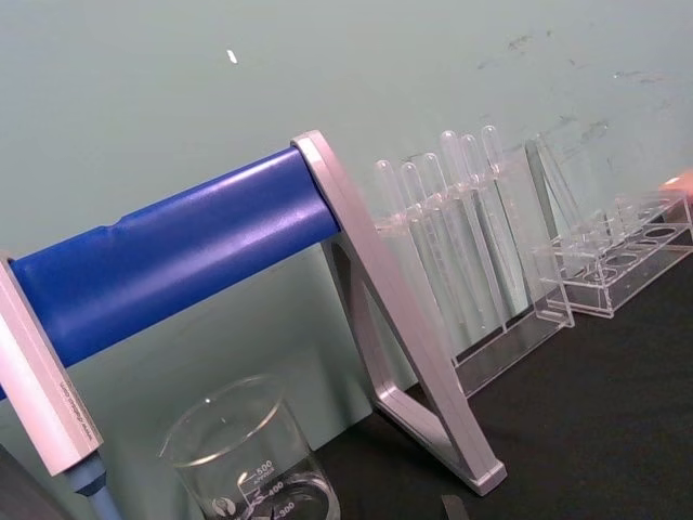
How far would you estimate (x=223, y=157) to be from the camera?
15.42 inches

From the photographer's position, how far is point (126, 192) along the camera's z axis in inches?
14.29

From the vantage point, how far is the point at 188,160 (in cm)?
38.0

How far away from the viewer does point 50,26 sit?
31.0cm

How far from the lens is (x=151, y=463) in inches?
15.07
